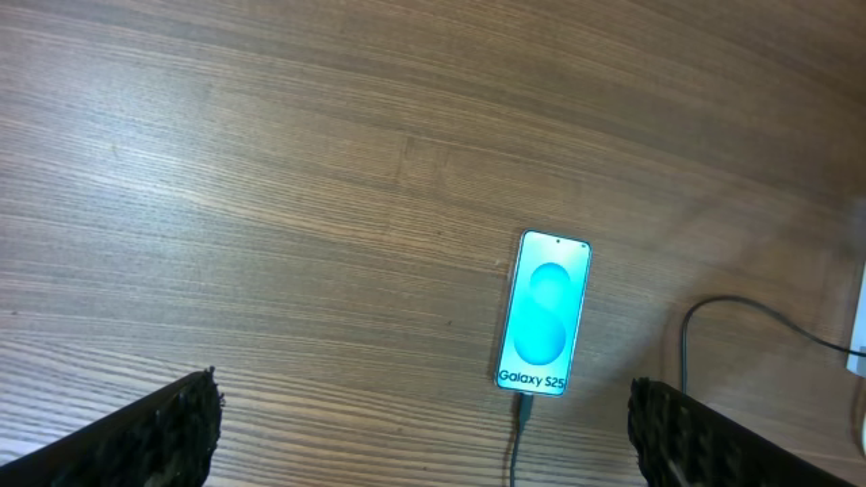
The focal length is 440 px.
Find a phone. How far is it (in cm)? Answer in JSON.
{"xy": [551, 268], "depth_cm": 40.2}
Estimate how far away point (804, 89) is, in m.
0.473
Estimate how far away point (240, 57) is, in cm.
35.7
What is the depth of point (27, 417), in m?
0.325
